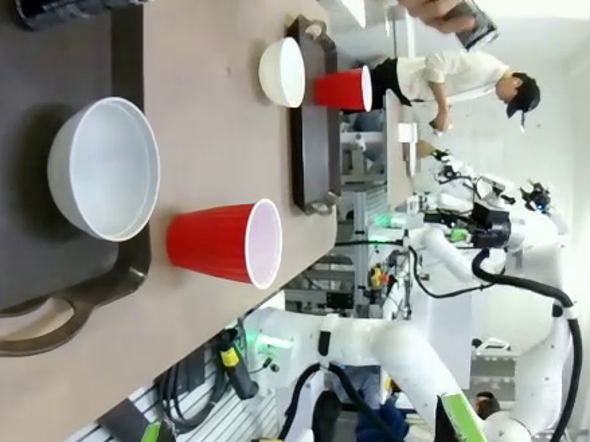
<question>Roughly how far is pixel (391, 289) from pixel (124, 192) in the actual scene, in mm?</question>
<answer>Around 2687 millimetres, point to point.</answer>
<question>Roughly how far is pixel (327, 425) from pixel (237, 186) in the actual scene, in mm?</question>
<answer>Around 2165 millimetres, point to point.</answer>
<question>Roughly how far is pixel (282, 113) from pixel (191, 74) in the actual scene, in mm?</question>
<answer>Around 323 millimetres, point to point.</answer>
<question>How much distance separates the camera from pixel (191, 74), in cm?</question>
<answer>57.0 centimetres, roughly.</answer>
